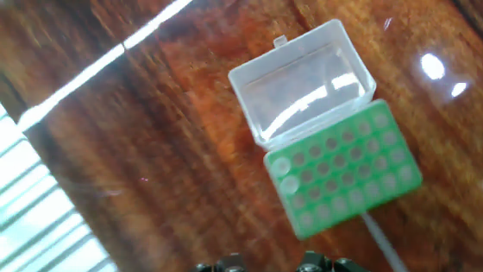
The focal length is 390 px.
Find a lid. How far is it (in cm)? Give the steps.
Location: (302, 85)
Endpoints: (243, 109), (358, 56)
Apparent span = sqrt((358 - 243)^2 + (109 - 56)^2) = 127 px
Real span ≈ 14.0 cm
Depth = focal length * real span / apparent span = 390 * 14.0 / 127 = 43.0 cm
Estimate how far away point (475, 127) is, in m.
0.44
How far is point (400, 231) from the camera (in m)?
0.44
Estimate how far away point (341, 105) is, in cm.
42.2
